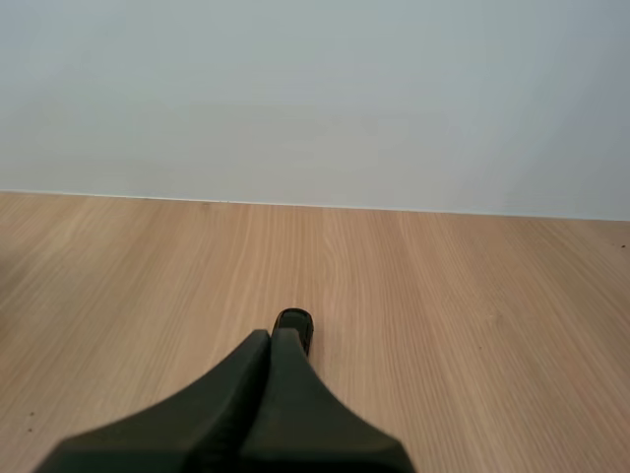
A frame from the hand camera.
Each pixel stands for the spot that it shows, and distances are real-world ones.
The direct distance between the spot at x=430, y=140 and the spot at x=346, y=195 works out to 106 mm.
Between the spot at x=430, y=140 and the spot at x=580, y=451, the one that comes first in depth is the spot at x=580, y=451.
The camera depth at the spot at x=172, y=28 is 329 mm.
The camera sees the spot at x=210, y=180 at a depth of 417 mm.
